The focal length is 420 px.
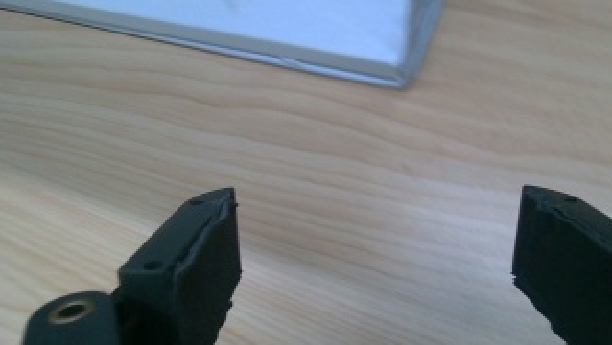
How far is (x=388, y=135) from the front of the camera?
0.183 meters

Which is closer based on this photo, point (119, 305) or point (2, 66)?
point (119, 305)

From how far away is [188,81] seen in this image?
217mm

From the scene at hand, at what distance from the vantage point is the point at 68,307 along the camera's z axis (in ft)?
0.213

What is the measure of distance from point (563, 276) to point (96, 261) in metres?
0.158

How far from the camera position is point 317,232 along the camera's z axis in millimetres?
161

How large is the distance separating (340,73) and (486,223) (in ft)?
0.322

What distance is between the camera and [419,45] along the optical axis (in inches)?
7.86

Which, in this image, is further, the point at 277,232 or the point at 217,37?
the point at 217,37

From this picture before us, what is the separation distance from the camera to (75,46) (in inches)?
9.61

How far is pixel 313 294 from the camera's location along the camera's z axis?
0.148m

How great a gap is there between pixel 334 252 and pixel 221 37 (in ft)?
0.416

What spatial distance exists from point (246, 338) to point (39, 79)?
0.598 ft

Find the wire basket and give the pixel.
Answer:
(223, 4)

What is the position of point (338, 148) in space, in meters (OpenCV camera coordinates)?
(0.015, -0.010, 0.183)

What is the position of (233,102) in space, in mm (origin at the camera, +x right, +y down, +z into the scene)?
(-35, -34, 206)

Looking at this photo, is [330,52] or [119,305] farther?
[330,52]

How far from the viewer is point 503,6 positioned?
223 millimetres
